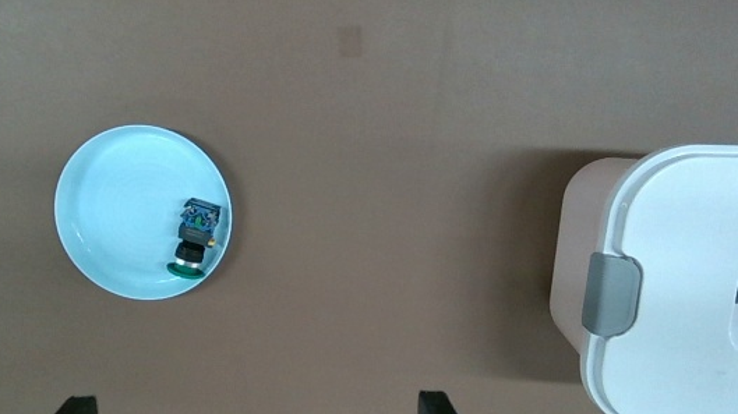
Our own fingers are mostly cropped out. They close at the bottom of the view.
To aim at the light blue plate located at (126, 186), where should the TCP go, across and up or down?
Move the gripper 16.9 cm to the left and 3.9 cm up.
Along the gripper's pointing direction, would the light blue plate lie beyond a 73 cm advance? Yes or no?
No.
